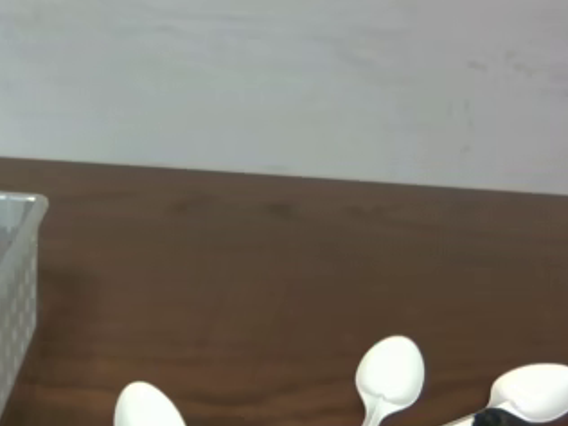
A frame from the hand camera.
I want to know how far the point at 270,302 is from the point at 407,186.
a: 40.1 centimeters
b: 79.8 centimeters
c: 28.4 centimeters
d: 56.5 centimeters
c

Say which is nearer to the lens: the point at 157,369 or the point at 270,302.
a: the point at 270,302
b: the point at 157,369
b

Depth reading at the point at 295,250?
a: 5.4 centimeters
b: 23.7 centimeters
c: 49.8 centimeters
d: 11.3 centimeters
c

